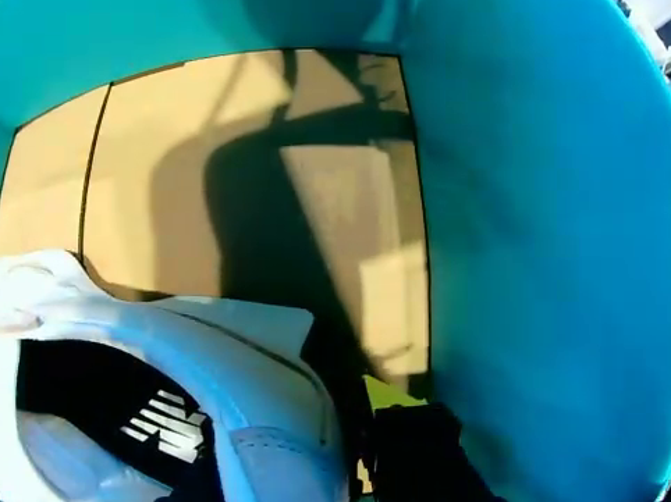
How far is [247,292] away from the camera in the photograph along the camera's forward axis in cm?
14.2

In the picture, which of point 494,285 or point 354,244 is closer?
point 494,285

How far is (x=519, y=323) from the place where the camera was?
7.8 cm

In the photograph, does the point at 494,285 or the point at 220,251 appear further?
the point at 220,251

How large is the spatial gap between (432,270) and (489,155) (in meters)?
0.07

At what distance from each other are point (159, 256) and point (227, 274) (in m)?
0.04

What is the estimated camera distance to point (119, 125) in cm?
14.6

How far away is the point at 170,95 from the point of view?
0.497ft

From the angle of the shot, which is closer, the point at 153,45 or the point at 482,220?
the point at 482,220

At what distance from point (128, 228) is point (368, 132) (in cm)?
14.9

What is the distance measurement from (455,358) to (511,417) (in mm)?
46

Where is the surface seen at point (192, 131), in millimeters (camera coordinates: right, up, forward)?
(-84, 72, 150)

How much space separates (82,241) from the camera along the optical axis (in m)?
0.14

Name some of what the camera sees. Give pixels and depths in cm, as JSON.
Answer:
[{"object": "box wall", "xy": [514, 202], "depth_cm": 8.0}, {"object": "cardboard floor", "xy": [195, 160], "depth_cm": 14.8}]

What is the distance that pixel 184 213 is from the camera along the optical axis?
14.3cm

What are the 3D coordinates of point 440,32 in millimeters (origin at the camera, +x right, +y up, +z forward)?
(51, 107, 107)

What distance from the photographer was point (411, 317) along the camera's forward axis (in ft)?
0.48

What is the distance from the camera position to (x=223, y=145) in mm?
150
